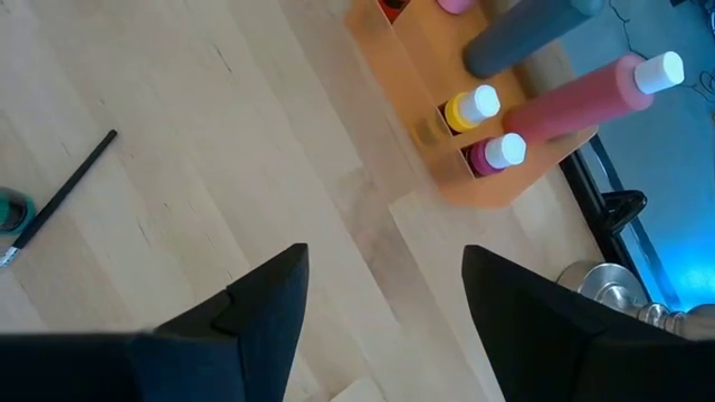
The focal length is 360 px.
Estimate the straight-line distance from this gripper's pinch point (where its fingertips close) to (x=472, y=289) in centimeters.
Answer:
2.4

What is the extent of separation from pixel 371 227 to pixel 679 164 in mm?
2341

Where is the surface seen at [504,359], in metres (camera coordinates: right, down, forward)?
(0.034, 0.037, 0.083)

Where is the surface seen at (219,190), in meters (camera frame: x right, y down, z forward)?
(-0.117, -0.007, 0.310)

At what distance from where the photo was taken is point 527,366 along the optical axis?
0.07 metres

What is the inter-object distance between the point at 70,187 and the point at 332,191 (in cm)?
20.6

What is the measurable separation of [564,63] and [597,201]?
178 mm

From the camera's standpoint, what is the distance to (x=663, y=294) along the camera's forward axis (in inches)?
69.47

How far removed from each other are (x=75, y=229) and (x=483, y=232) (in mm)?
378

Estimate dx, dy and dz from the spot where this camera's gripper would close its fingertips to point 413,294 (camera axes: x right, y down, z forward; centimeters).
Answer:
(4.8, 7.7, 25.6)

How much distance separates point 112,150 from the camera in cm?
28.5

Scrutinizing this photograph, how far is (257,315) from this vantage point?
6.5 centimetres

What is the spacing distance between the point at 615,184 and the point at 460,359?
5.862 ft

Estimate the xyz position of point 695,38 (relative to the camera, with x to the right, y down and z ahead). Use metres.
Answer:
(1.982, -0.935, 2.109)

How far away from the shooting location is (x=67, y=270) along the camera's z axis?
0.27 meters

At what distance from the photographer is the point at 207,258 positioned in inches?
11.84

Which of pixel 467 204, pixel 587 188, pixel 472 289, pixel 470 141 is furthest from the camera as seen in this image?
pixel 587 188

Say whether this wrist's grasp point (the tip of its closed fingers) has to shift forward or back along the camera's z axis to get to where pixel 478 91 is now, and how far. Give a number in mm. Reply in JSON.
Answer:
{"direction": "forward", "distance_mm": 187}

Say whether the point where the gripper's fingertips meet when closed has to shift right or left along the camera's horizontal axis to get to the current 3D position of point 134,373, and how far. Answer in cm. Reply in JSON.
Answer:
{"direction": "left", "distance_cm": 3.2}

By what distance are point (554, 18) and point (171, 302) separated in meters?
0.40

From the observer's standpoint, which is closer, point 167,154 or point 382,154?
point 167,154

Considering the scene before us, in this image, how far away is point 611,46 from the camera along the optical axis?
183.6 cm

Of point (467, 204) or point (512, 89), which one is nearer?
point (467, 204)

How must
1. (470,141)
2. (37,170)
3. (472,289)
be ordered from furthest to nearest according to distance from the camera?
(470,141) > (37,170) > (472,289)

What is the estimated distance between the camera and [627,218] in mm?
442

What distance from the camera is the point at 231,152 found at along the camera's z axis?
31.7 cm

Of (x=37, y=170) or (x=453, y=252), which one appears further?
(x=453, y=252)
